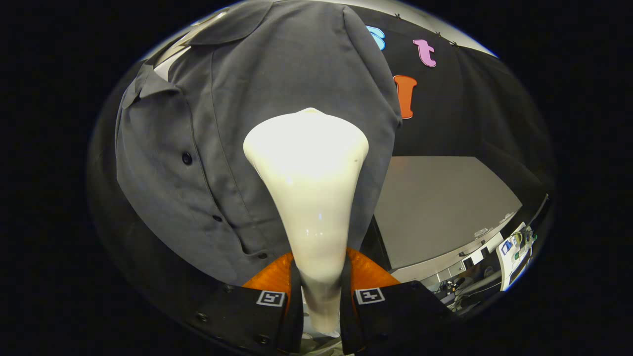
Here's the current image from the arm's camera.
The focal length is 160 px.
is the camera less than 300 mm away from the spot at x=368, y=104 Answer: Yes.
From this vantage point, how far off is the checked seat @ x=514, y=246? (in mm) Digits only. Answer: No checked seat in this image.
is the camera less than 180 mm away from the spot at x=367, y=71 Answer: Yes.
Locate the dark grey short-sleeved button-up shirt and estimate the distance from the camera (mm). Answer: x=256, y=99, 120 mm
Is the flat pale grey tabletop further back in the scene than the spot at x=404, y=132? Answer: No.
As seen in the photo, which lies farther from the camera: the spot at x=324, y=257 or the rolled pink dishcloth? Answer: No rolled pink dishcloth visible.
